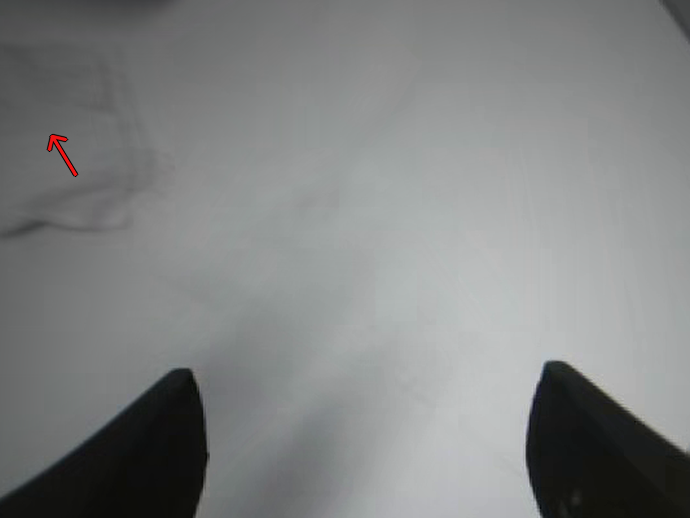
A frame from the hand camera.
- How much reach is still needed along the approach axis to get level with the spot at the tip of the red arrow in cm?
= 19.3
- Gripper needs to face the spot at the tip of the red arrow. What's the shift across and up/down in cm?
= left 13.9, then up 1.6
